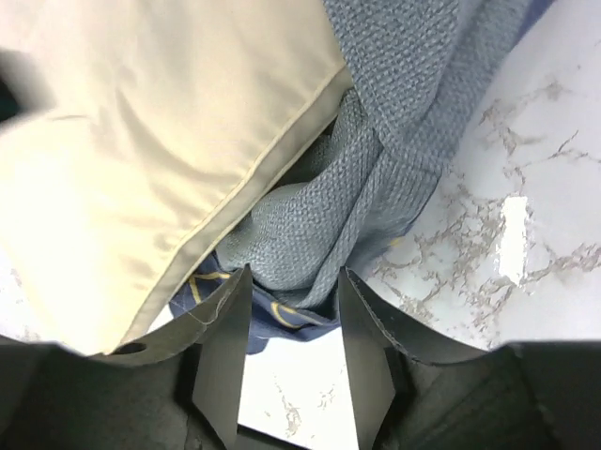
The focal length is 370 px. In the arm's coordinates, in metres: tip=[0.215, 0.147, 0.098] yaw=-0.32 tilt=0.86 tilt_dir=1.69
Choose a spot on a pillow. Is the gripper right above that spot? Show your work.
Pillow: at (186, 102)
Going straight down, the gripper lands at: (326, 260)
Offset right in the picture ≈ -0.049 m
Offset up in the picture ≈ 0.072 m
Picture right, in the arm's axes = (cos(yaw), sin(yaw)) = (cos(-0.32), sin(-0.32)) = (0.949, -0.315)
Picture up, in the arm's axes = (-sin(yaw), cos(yaw)) = (0.315, 0.949)
Move = offset right * picture right + offset up * picture up = -0.049 * (0.949, -0.315) + 0.072 * (0.315, 0.949) = (-0.024, 0.084) m
Goal = tip + move = (0.215, 0.147) + (-0.024, 0.084) = (0.191, 0.231) m
Length of the move = sqrt((-0.024)^2 + 0.084^2) = 0.087 m
Lined up (within 0.02 m)? 0.087 >= 0.02, so no
